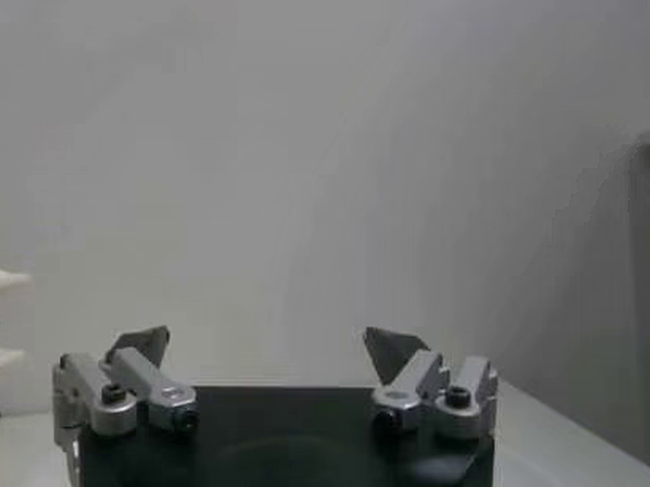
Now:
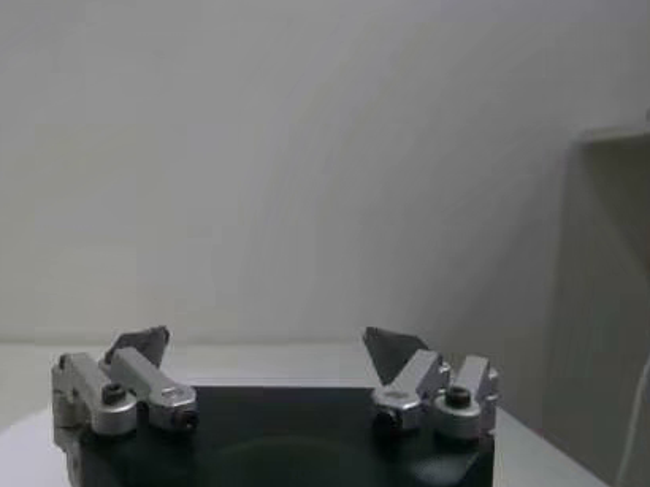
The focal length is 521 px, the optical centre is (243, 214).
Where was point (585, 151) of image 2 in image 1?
[645, 153]
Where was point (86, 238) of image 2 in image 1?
[156, 301]
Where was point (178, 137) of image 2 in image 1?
[229, 196]
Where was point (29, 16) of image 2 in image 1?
[86, 108]
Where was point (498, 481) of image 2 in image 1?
out of view
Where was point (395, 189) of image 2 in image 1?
[447, 218]
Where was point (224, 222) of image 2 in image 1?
[282, 271]
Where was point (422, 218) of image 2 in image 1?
[479, 243]
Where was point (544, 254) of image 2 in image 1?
[618, 265]
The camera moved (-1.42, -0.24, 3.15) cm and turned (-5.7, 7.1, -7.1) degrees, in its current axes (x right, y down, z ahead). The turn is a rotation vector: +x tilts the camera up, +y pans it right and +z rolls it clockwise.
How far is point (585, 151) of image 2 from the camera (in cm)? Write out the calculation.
Match in image 1: (645, 153)
Lens distortion: small
With the camera's turn undone = (645, 153) rotated by (5.7, -7.1, 7.1) degrees = (561, 150)
Parallax in x = 561 − 585 = -24 px
Pixels from centre = 561 − 243 = 318 px
Depth = (focal length × move right − pixels from centre × move ahead) / parallax = (521 × (-1.42) − 318 × 3.15) / (-24) = (-739.82 − 1001.7) / (-24) = -1741.52 / (-24) = 72.6 cm
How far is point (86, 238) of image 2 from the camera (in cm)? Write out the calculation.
Match in image 1: (156, 301)
Lens distortion: small
With the camera's turn undone = (156, 301) rotated by (5.7, -7.1, 7.1) degrees = (82, 235)
Parallax in x = 82 − 86 = -4 px, too small to triangulate
Depth by eye ≈ 64.8 cm
